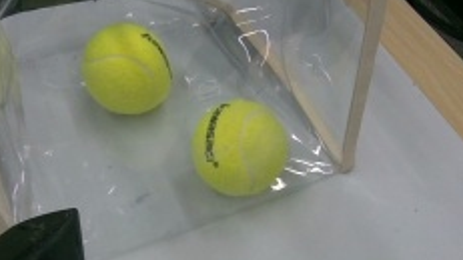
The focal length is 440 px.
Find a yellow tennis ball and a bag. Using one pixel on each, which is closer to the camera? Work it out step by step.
Yellow tennis ball: at (127, 73), depth ≈ 31.1 cm
Bag: at (263, 25), depth ≈ 42.3 cm
Comparison: 31.1 < 42.3
Closer to the camera: yellow tennis ball
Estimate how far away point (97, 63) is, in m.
0.311
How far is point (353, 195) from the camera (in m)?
0.336
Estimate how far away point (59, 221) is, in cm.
8.2
